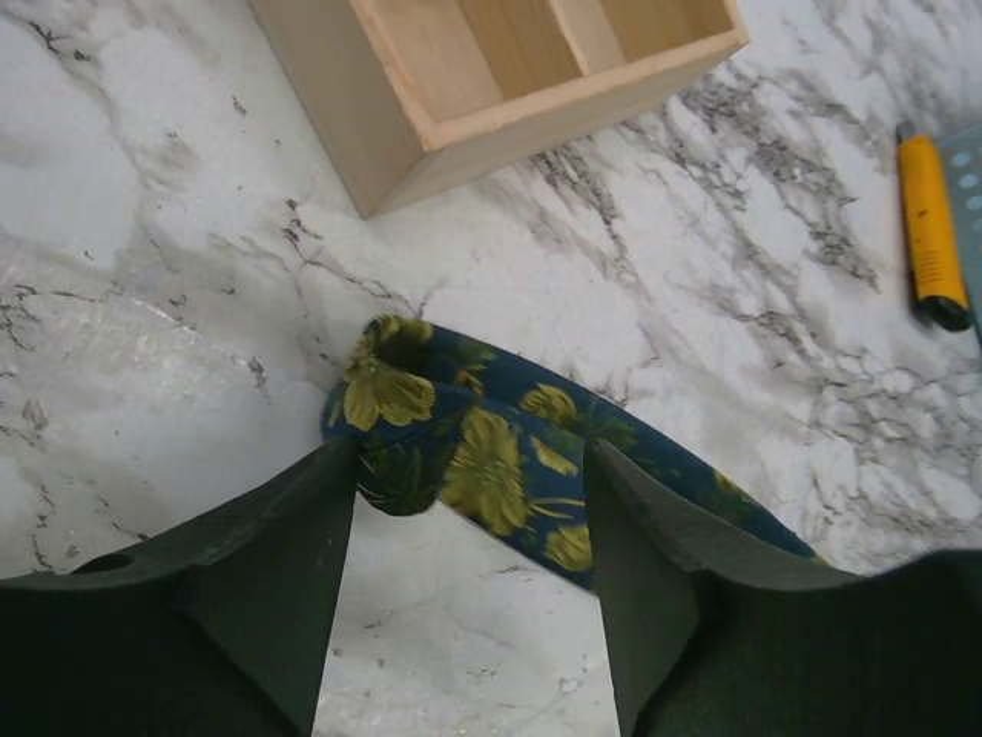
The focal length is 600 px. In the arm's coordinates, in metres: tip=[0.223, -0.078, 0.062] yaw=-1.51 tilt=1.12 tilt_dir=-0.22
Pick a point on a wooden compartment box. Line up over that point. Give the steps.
Wooden compartment box: pixel (431, 85)
Where the gripper would land: (456, 453)
Offset right in the image ≈ 0.009 m, ignoring height (the point only appears left of the landing spot because of the viewpoint)
Offset up in the image ≈ 0.135 m
Image right, in the arm's axes = (cos(yaw), sin(yaw)) = (cos(-1.51), sin(-1.51)) = (0.061, -0.998)
Image up, in the arm's axes = (-sin(yaw), cos(yaw)) = (0.998, 0.061)
Move = offset right · image right + offset up · image up = 0.009 · (0.061, -0.998) + 0.135 · (0.998, 0.061) = (0.135, -0.001) m
Target = tip + move = (0.223, -0.078) + (0.135, -0.001) = (0.358, -0.079) m
Distance to move = √(0.135² + (-0.001)²) = 0.135 m
Lined up before moving (within 0.02 m)? 0.135 ≥ 0.02, so no
